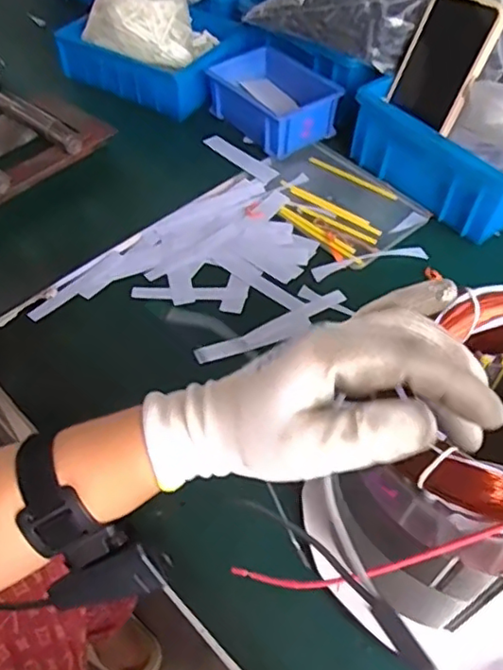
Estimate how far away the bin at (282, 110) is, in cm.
70.4
